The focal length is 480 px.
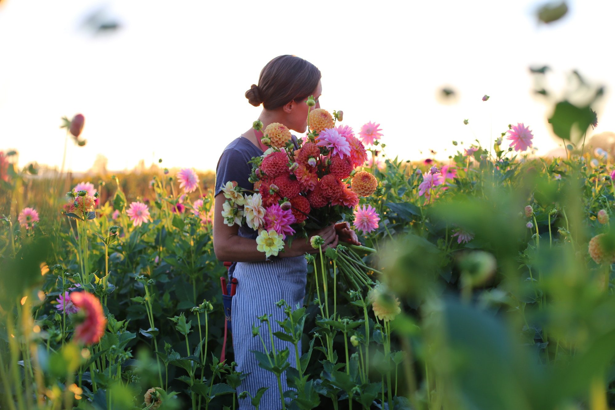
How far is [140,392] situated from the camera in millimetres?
1028

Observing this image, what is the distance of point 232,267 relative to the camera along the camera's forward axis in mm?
2055

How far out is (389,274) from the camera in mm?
342

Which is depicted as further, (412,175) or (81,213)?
(412,175)

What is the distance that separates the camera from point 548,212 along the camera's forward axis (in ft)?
6.65

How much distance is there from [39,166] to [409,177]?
239 cm

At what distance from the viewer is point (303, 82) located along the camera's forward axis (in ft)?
6.30

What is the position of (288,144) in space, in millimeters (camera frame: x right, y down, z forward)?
(-62, -201, 1595)

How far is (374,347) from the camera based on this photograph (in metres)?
1.93

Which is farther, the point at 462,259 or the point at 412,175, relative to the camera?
the point at 412,175

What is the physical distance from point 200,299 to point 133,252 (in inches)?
21.2

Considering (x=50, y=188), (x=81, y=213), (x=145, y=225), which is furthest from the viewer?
(x=145, y=225)

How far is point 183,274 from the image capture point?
2.53 meters

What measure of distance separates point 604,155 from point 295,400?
3.48 metres

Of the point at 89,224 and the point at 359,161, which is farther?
the point at 89,224

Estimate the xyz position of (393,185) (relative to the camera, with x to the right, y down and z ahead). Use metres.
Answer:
(0.47, -0.11, 2.64)

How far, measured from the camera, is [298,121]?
1.96m

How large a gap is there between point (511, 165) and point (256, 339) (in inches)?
65.3

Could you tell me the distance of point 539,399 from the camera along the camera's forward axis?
27 cm

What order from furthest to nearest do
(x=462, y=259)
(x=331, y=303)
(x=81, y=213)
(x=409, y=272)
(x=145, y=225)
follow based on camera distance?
(x=145, y=225) > (x=331, y=303) > (x=81, y=213) > (x=462, y=259) > (x=409, y=272)

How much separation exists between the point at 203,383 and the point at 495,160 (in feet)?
5.93

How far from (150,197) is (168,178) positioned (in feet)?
8.56

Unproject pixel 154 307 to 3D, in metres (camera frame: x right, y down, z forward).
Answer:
(-0.75, 0.50, 2.35)
